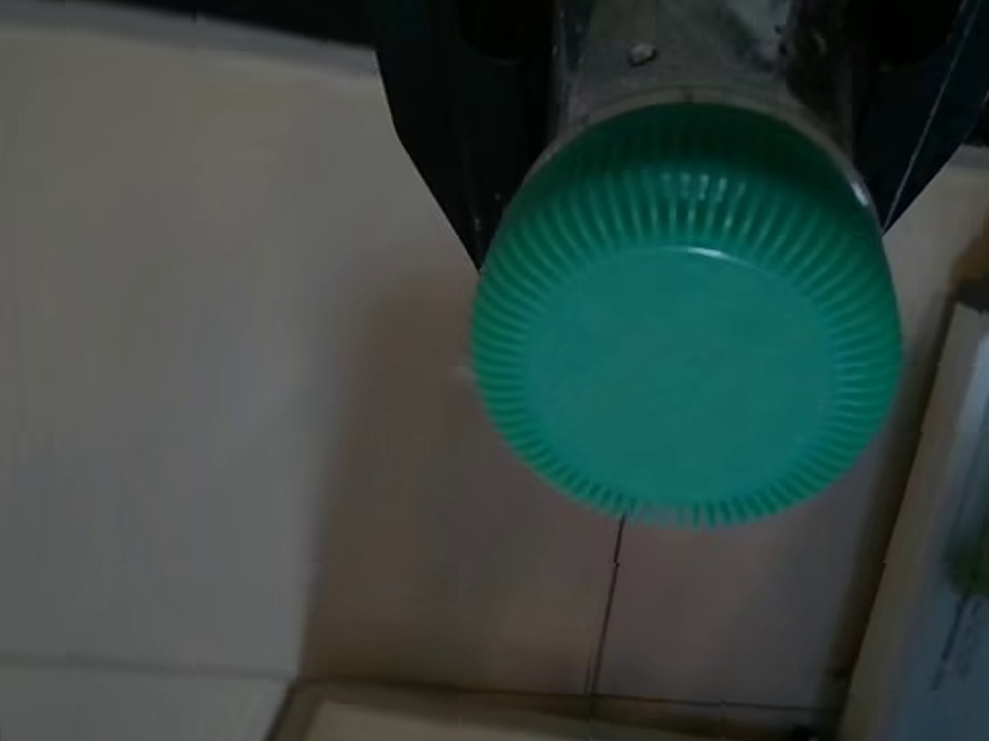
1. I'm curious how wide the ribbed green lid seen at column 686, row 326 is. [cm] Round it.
3cm
